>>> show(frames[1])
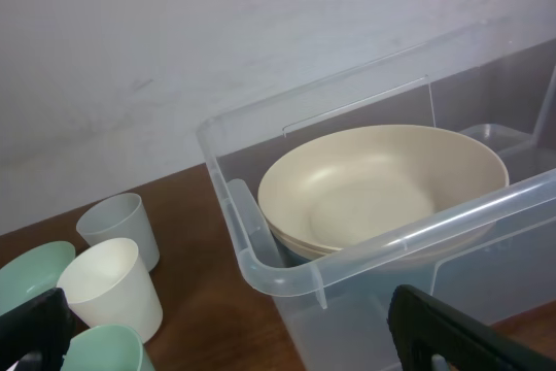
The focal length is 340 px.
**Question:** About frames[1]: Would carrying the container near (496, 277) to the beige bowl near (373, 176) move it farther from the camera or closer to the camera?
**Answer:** farther

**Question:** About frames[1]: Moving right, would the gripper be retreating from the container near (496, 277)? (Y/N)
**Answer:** N

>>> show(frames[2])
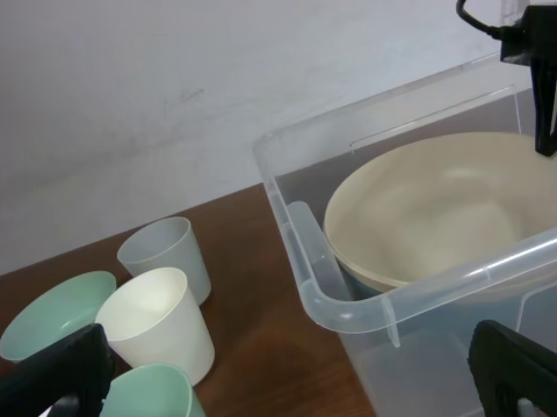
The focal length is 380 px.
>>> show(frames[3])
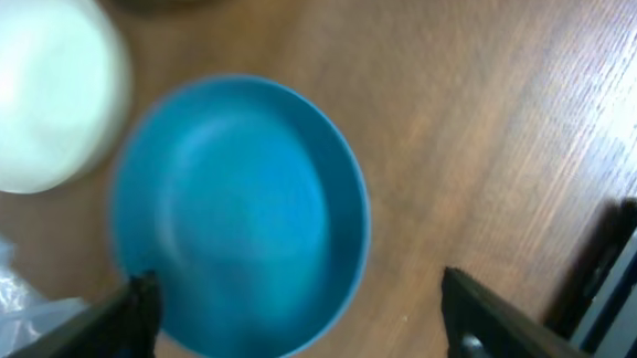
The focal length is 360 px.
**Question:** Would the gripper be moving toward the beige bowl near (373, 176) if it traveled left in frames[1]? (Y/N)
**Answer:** N

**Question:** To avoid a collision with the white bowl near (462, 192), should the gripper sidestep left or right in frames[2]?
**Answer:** left

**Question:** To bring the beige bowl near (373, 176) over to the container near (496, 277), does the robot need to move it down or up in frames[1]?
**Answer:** down

